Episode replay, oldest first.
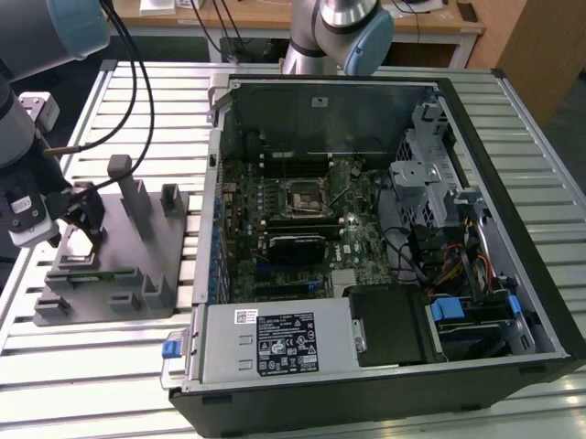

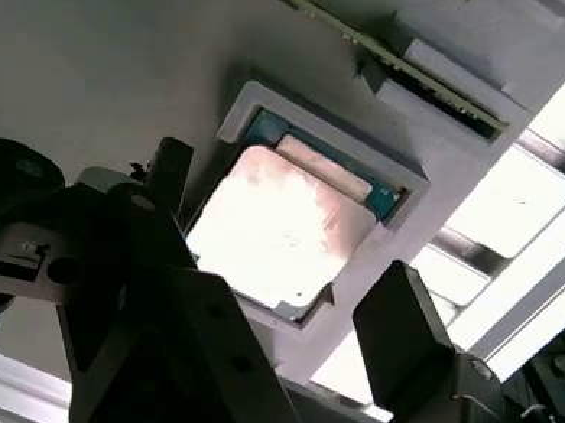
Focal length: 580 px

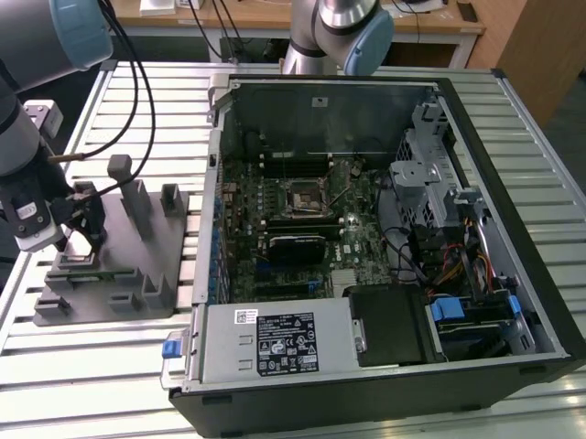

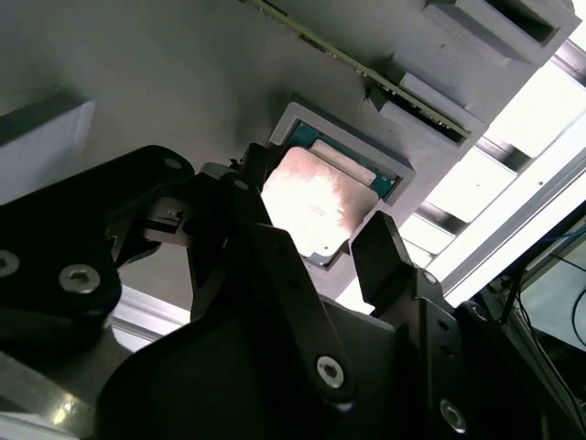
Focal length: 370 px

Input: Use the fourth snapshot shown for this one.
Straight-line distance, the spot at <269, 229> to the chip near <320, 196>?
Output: 5.6 centimetres
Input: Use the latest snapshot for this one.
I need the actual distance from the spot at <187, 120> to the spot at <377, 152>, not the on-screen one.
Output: 7.7 centimetres
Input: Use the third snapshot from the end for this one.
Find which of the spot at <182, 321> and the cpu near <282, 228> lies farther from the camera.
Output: The cpu near <282, 228>
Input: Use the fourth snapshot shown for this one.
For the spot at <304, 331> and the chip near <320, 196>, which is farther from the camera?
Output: The chip near <320, 196>
